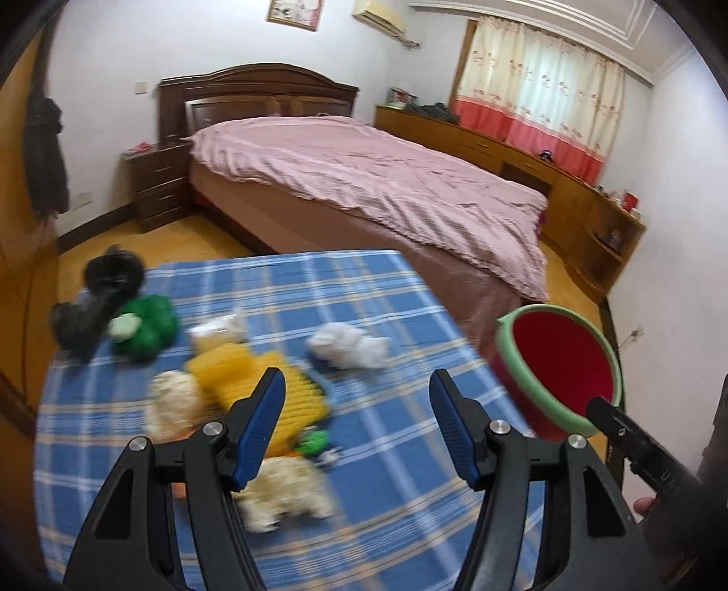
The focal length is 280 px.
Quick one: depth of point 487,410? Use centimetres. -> I'd estimate 27.1 cm.
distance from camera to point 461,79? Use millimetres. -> 2405 mm or so.
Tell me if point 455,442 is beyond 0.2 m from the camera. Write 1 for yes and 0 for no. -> 0
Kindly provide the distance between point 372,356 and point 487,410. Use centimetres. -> Best guess: 14.4 cm.
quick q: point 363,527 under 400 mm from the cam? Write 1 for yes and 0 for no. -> 1
